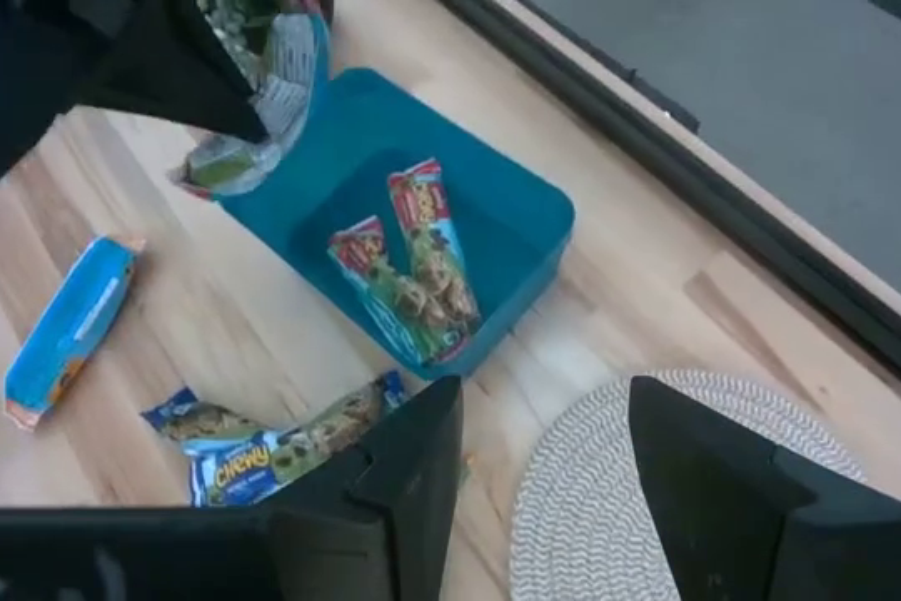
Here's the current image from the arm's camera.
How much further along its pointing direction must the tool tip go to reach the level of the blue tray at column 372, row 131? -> 12.0 inches.
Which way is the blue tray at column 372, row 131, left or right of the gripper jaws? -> Left.
